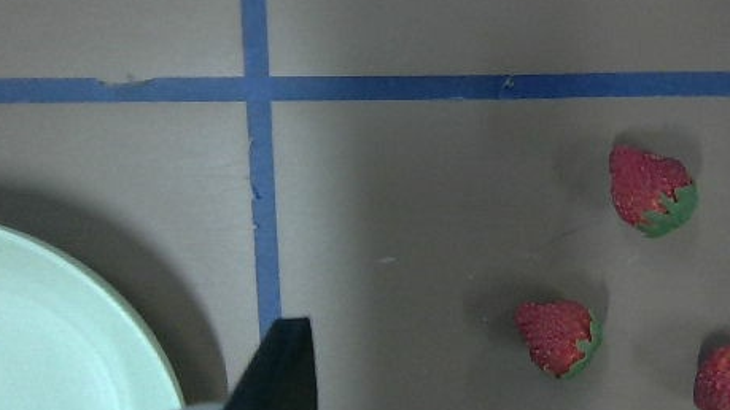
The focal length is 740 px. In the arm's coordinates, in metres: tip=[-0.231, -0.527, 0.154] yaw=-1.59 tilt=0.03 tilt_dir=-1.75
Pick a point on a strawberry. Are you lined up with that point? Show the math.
Strawberry: at (651, 186)
Spot straight below the gripper: (499, 180)
Offset right in the picture: about 0.056 m
Offset up in the picture: about 0.003 m
Picture right, in the arm's axes = (cos(yaw), sin(yaw)) = (cos(-1.59), sin(-1.59)) = (-0.019, -1.000)
Picture up, in the arm's axes = (-sin(yaw), cos(yaw)) = (1.000, -0.019)
Move = offset right * picture right + offset up * picture up = 0.056 * (-0.019, -1.000) + 0.003 * (1.000, -0.019) = (0.002, -0.056) m
Target = tip + move = (-0.231, -0.527) + (0.002, -0.056) = (-0.229, -0.583) m
Length of the move = sqrt(0.002^2 + (-0.056)^2) = 0.056 m
Lined up (within 0.02 m)? 0.056 >= 0.02, so no
